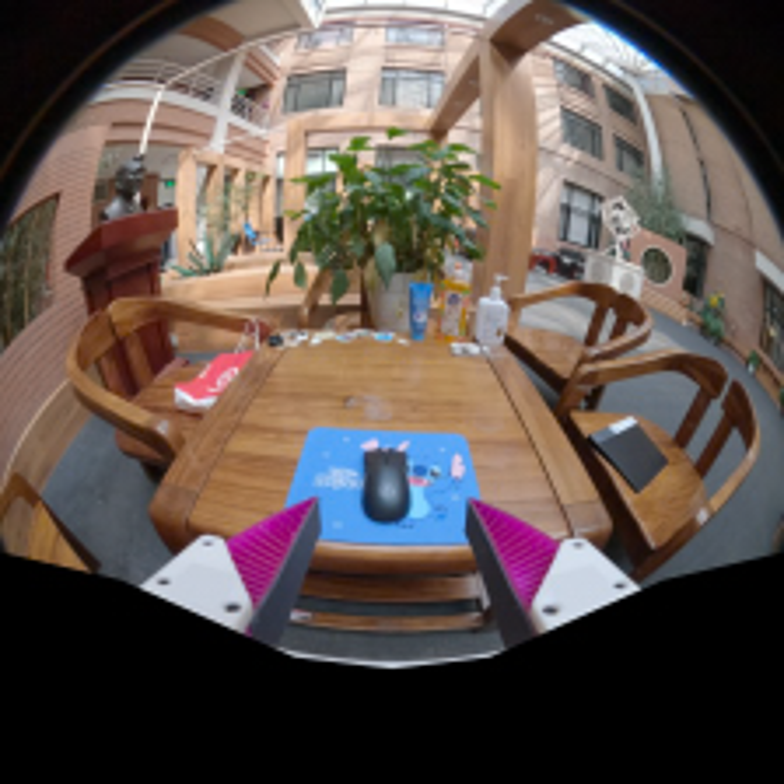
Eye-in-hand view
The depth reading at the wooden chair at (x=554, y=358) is 47 inches.
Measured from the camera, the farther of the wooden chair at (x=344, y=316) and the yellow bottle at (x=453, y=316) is the wooden chair.
